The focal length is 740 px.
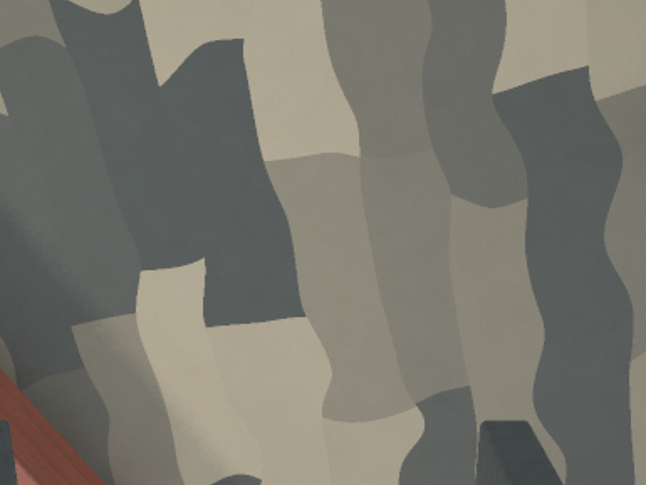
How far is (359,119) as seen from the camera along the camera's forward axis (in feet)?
0.643

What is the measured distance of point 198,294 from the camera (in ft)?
0.678

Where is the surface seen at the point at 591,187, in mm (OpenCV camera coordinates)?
(72, -15, 203)

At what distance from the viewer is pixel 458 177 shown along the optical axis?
20.1 centimetres

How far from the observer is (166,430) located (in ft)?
0.712

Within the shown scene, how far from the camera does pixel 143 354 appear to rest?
0.211 metres

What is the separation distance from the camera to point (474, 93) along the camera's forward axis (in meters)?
0.195

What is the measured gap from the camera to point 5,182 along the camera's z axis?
0.197m

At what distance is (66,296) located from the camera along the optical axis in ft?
0.674

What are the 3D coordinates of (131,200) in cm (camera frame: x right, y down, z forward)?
(-5.2, -1.1, 19.9)

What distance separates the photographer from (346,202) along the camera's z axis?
0.202 meters
